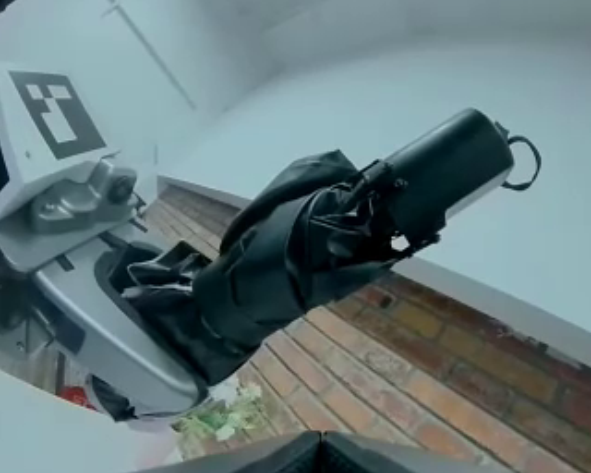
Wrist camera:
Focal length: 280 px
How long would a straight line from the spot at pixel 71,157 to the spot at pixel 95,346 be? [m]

The spot at pixel 71,157 and the spot at pixel 95,346 sit about 0.09 m from each other.

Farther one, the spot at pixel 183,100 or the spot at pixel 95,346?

Between the spot at pixel 183,100 and the spot at pixel 95,346, the one lying at greater depth is the spot at pixel 183,100.

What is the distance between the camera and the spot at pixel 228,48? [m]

From the lens, the spot at pixel 228,48 is about 2.63 m away.

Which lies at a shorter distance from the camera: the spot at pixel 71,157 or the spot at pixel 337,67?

Comparing the spot at pixel 71,157 with the spot at pixel 337,67, the nearer to the camera is the spot at pixel 71,157.

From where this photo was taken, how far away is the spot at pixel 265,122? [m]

The spot at pixel 265,122 lies at roughly 1.65 m from the camera.

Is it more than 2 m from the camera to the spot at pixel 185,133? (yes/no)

yes

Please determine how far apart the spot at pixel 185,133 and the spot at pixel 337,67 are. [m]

The distance separating the spot at pixel 185,133 and the spot at pixel 337,67 is roughly 1.57 m.

